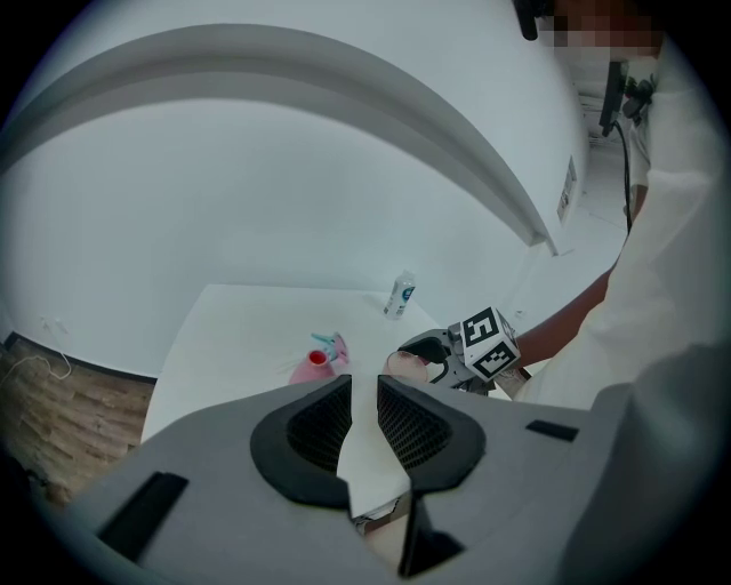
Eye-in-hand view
Question: I want to know how far the spot at pixel (393, 439) is from the camera. [cm]
Answer: 8.6 centimetres

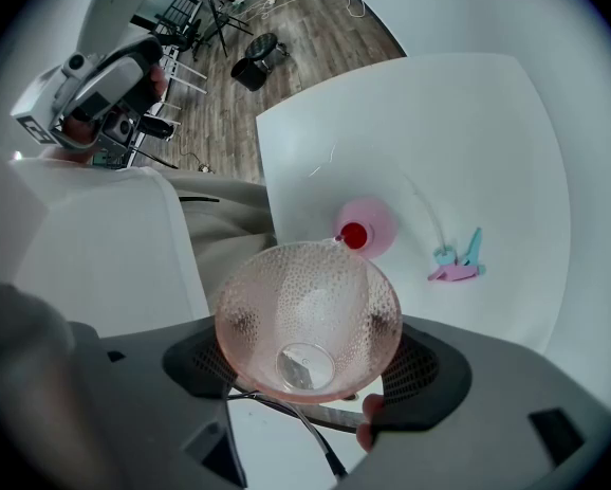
Question: I want to know how far the spot at pixel (295, 164) is from the camera. [cm]
Answer: 29.1 centimetres

